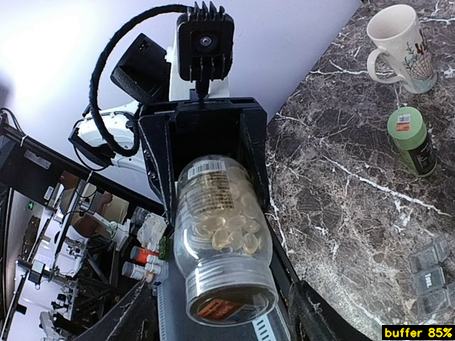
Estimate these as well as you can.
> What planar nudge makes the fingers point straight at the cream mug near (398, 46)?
About 10.2 inches right and 5.5 inches up.
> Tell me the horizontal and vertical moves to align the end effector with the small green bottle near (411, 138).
It needs 8.7 inches right and 1.0 inches up.
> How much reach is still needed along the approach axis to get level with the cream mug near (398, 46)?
9.9 inches forward.
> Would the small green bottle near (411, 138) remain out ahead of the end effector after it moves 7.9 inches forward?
no
